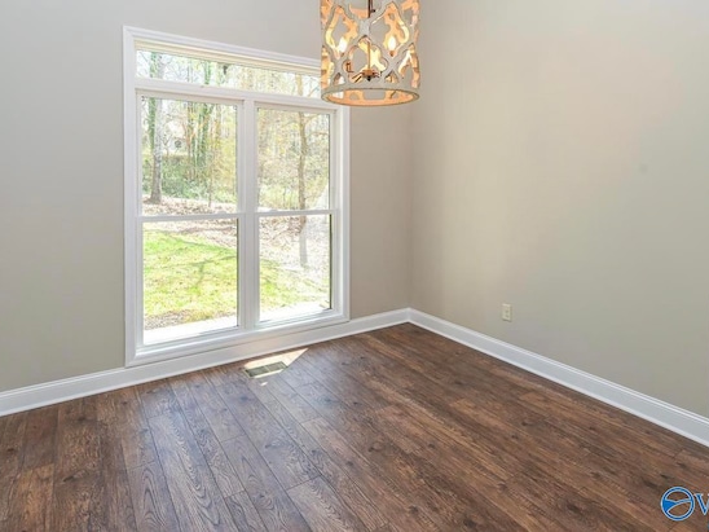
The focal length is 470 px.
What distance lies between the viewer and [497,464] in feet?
7.40

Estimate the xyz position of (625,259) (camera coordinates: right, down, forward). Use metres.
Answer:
(1.63, -0.04, 2.74)

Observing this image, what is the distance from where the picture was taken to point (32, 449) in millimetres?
2462

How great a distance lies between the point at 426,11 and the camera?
4.08m

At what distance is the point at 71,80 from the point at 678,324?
12.5 feet

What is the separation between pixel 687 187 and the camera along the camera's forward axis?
7.95ft

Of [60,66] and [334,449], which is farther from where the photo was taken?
[60,66]

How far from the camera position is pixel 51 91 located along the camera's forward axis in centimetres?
284

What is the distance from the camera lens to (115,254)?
313cm

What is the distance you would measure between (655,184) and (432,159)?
6.45ft

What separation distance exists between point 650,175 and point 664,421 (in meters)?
1.40

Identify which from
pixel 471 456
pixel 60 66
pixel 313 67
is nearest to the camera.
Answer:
pixel 471 456

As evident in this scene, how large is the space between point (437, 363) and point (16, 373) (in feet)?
9.06

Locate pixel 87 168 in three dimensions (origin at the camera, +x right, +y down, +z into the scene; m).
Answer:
(-1.67, -0.61, 2.98)

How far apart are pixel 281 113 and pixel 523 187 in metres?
1.97

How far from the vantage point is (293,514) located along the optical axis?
195cm

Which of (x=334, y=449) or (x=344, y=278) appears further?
(x=344, y=278)

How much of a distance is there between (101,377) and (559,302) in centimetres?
311

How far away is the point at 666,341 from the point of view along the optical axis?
257cm

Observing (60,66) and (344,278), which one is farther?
(344,278)

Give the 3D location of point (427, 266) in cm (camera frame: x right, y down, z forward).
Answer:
(69, 0, 435)

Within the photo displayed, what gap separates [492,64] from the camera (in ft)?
11.4

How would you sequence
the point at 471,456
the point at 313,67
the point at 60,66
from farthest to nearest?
1. the point at 313,67
2. the point at 60,66
3. the point at 471,456
